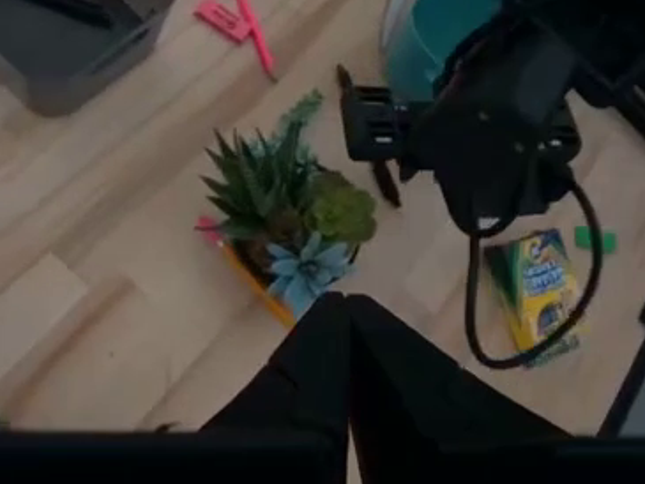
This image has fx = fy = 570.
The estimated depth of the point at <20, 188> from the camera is 414 mm.
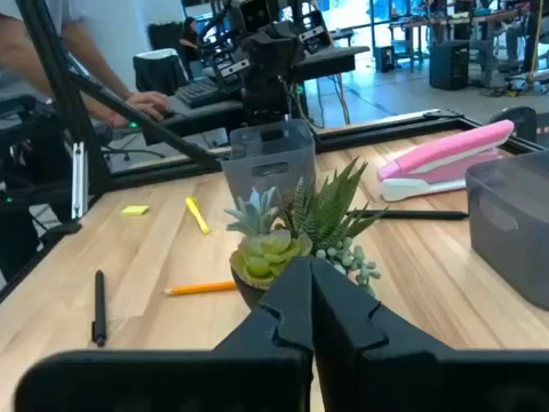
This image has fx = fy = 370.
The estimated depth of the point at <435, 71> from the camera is 3996 mm.
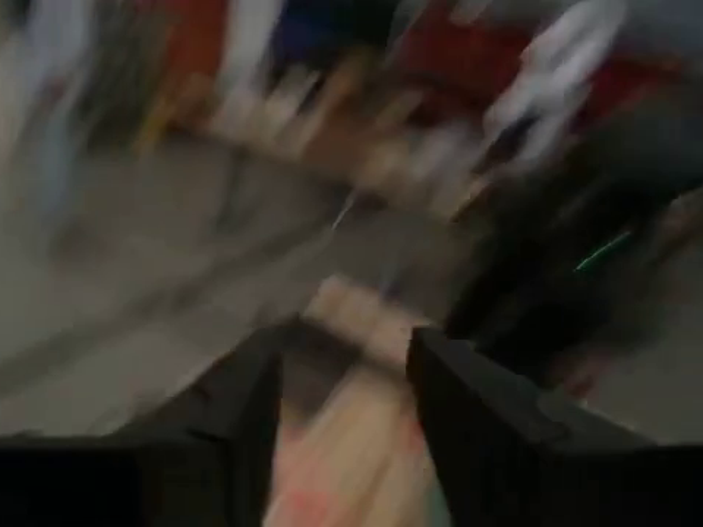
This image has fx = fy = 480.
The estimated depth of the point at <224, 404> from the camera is 66 mm.
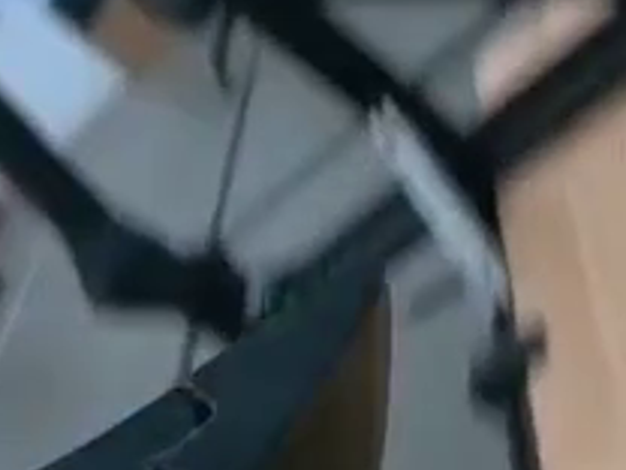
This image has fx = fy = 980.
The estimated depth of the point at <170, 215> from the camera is 4123 mm.
